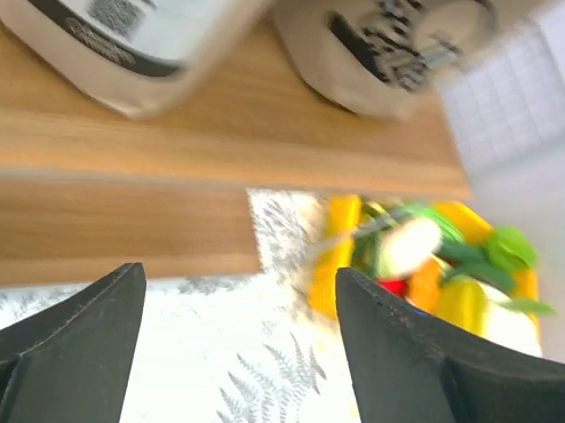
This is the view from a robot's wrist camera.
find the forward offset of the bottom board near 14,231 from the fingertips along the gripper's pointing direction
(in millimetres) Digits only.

143

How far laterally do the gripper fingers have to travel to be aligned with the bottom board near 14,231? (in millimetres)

185 to the left

